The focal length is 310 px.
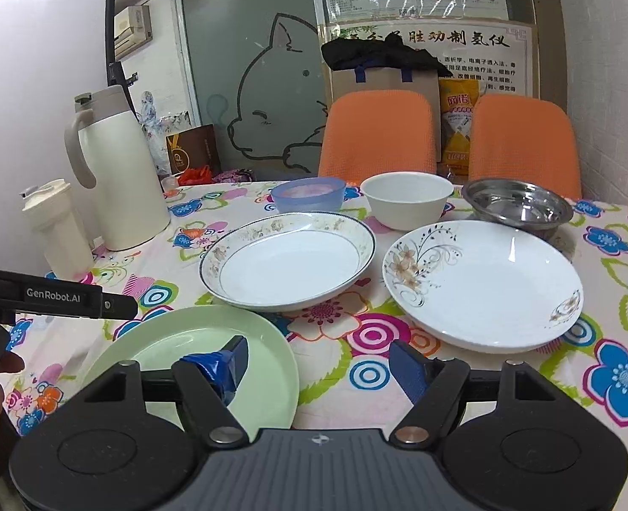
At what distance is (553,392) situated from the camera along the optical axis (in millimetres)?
61

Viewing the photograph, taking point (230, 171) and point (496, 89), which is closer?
point (496, 89)

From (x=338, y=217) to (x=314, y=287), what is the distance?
10.5 cm

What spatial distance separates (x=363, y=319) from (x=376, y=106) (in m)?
0.82

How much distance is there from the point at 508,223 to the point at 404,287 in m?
0.14

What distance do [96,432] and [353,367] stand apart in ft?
0.61

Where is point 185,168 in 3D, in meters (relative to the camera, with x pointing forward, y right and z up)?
(1.636, -0.721, 0.487)

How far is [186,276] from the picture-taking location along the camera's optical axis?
1.156 feet

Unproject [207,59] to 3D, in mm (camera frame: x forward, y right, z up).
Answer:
(1484, -610, 1115)

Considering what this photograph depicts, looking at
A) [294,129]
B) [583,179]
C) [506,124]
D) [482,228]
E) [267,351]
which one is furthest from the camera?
[294,129]

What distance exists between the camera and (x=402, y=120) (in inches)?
33.35

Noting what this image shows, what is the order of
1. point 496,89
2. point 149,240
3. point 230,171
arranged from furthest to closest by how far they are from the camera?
point 230,171 > point 496,89 > point 149,240

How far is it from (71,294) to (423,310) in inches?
9.83

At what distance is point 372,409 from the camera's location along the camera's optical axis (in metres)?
0.18

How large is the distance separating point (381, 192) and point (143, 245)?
36.8 centimetres

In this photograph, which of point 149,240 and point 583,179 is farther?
point 583,179

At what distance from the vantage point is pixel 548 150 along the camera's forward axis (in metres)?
0.72

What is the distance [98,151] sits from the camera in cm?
36.9

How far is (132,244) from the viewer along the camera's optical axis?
0.45 meters

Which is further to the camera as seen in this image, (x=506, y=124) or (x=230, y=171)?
(x=230, y=171)

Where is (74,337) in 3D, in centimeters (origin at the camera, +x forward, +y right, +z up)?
(27.3, -27.0, -8.8)

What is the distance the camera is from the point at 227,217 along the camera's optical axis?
49.4 cm

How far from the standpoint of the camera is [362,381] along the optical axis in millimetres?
202
